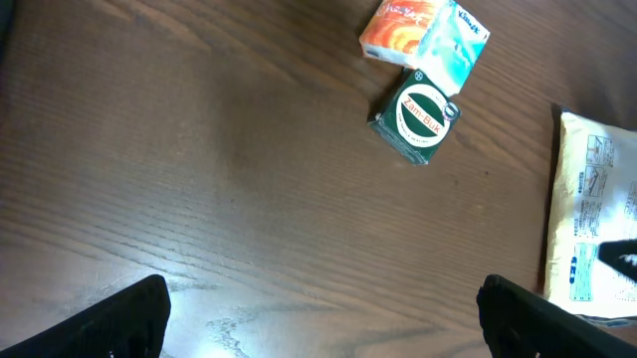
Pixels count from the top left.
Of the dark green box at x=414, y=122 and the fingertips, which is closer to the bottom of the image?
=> the fingertips
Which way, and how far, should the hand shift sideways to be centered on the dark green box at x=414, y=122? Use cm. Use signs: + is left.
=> -8.3
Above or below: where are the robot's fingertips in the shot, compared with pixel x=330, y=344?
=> above
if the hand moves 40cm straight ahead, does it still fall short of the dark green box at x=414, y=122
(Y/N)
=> N
